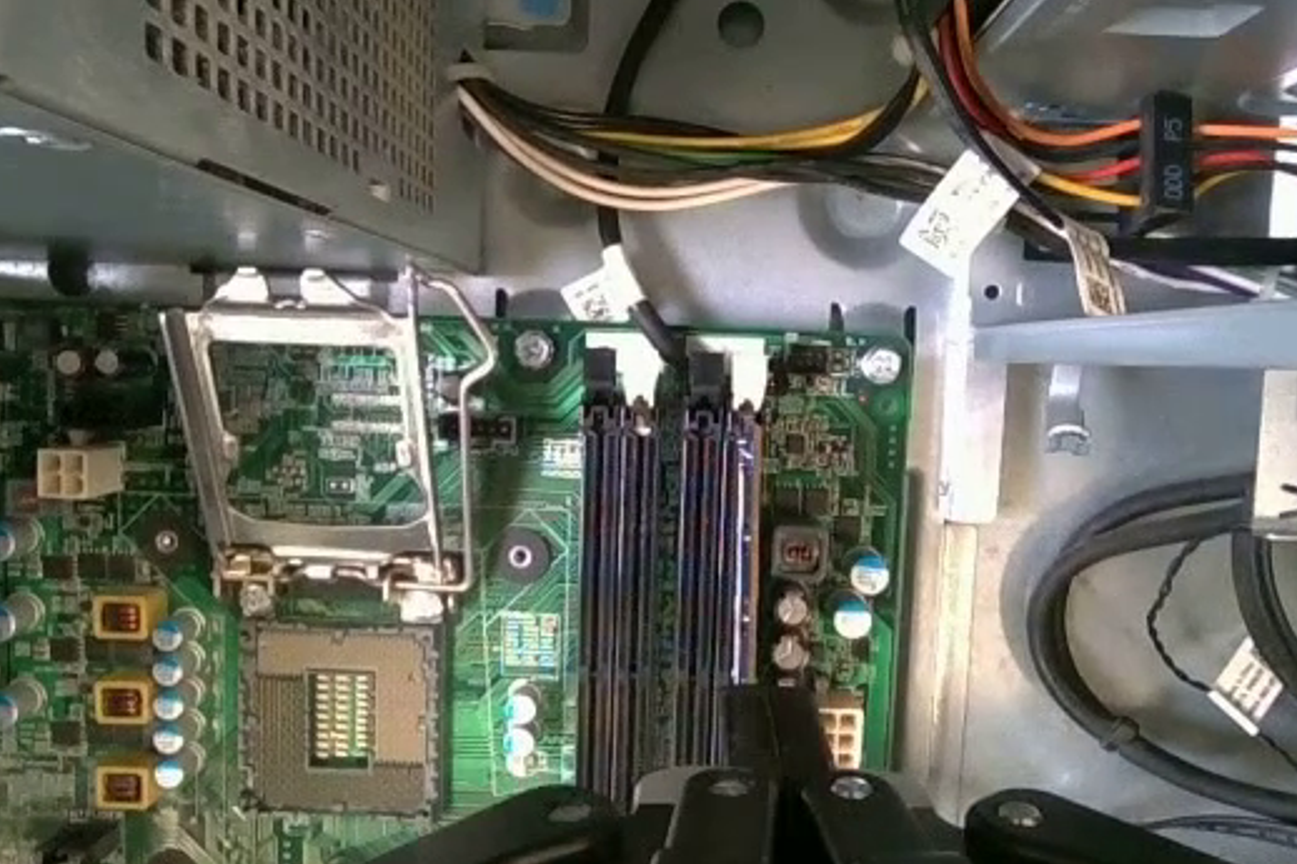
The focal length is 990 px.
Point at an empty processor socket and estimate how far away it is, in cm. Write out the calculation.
Pixel: (336, 712)
Edge pixels: (248, 717), (436, 722)
Apparent span = √((436 − 248)² + (722 − 717)²) = 188 px
Real span ≈ 4.0 cm
Distance from the camera = focal length × real span / apparent span = 990 × 4.0 / 188 = 21.1 cm
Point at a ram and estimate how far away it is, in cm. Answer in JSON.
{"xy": [747, 524], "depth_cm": 19.8}
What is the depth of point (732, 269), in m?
0.214
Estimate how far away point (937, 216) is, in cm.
18.1
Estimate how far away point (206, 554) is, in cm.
20.8
